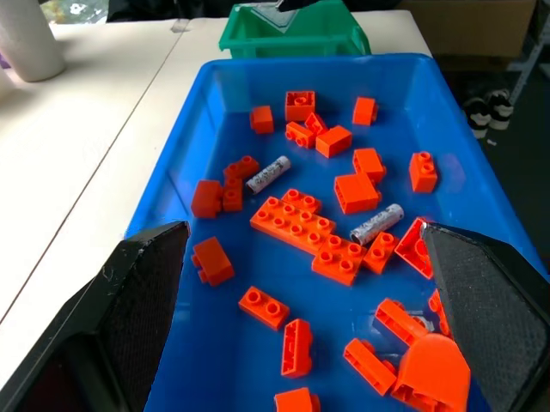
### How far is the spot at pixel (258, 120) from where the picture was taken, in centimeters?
Depth: 33.3 centimeters.

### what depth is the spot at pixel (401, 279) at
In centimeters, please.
That's 22.6 centimeters.

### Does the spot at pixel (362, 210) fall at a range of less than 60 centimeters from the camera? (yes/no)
yes

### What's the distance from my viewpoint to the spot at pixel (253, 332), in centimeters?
Its depth is about 20.9 centimeters.

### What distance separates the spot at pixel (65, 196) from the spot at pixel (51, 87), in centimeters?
Around 24.4 centimeters.

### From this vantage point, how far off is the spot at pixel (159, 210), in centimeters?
22.2 centimeters, roughly.

